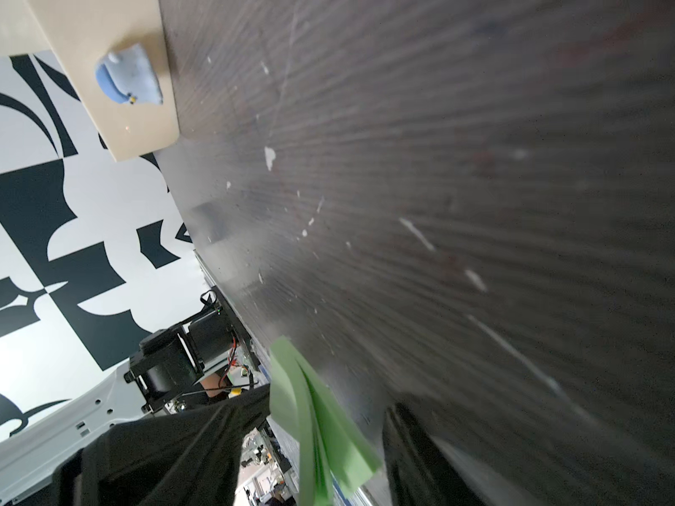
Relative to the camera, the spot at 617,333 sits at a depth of 0.037 metres.
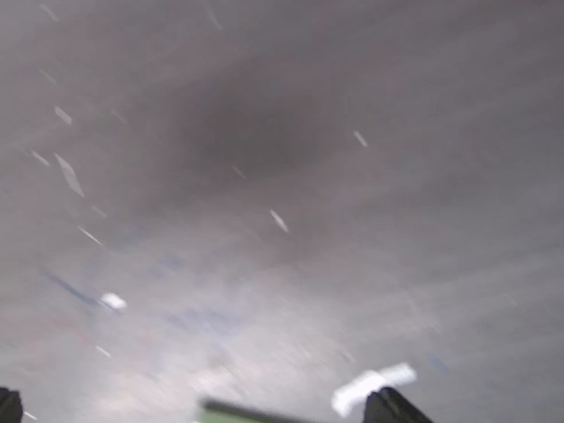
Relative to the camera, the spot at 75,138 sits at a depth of 0.154 metres.
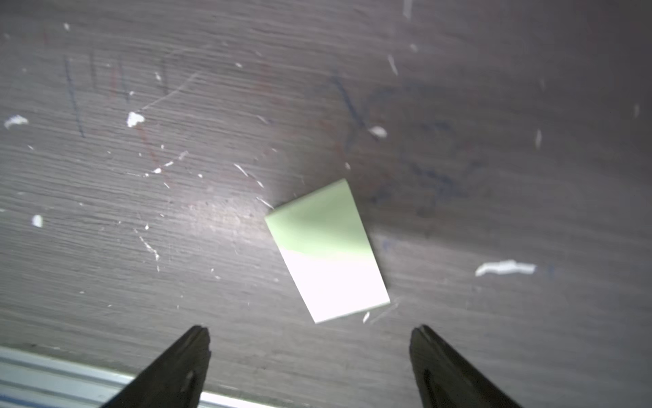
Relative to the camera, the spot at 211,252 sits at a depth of 0.151 metres.
